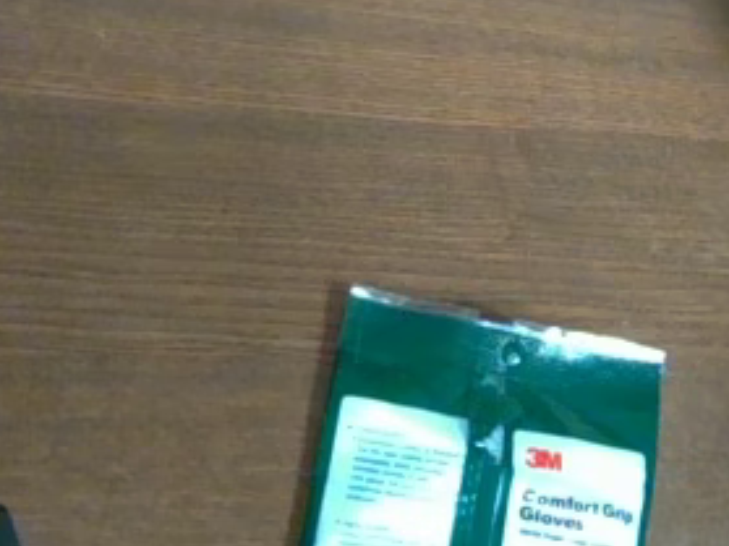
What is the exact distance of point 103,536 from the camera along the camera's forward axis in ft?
1.070

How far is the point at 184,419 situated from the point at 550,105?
0.210 metres

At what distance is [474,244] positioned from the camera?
36.7 cm

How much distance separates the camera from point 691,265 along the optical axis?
1.229 ft

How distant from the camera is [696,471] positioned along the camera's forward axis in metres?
0.353

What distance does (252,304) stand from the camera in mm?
352

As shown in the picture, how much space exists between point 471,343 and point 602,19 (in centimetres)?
17.5

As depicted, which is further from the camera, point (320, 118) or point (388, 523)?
point (320, 118)

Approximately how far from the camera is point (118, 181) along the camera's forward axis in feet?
1.174

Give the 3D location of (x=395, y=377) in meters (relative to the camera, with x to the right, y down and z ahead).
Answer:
(0.013, 0.042, 0.344)

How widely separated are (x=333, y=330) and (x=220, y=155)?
88 millimetres

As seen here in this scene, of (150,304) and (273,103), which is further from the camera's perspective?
(273,103)

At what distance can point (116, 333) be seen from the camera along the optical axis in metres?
0.344

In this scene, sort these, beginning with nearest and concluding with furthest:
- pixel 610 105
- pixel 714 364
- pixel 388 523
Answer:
pixel 388 523
pixel 714 364
pixel 610 105

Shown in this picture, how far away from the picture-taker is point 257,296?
35.2 centimetres

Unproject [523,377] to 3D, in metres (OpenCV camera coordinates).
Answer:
(0.067, 0.043, 0.350)

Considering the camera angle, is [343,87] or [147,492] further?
[343,87]

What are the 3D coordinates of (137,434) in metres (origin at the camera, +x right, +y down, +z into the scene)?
(-0.086, 0.062, 0.336)

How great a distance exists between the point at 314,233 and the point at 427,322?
0.060m

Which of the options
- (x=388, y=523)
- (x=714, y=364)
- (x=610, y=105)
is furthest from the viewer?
(x=610, y=105)

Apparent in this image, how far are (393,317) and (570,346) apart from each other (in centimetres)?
7.7

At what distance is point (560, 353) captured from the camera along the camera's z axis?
0.355 metres

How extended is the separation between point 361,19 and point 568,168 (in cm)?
11.6
